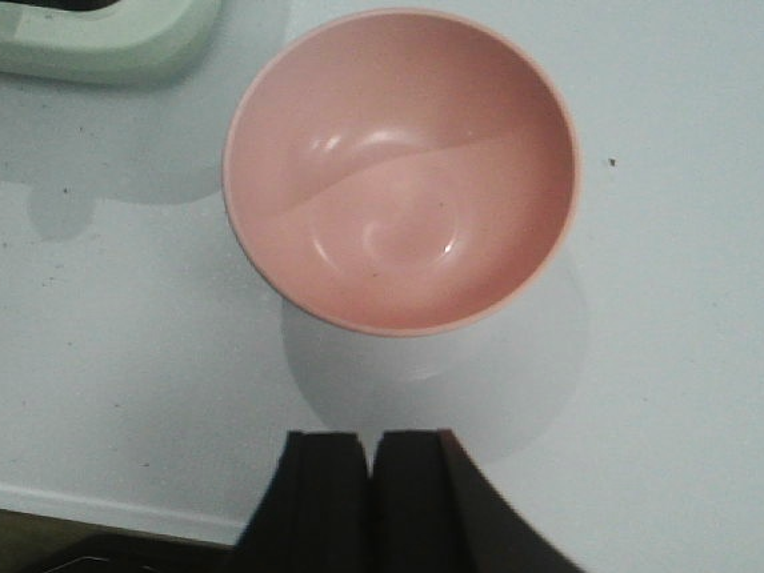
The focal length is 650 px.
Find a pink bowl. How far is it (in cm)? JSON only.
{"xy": [403, 163], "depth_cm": 29.7}
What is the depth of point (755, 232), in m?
0.298
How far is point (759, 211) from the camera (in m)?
0.301
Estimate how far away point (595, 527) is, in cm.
26.8
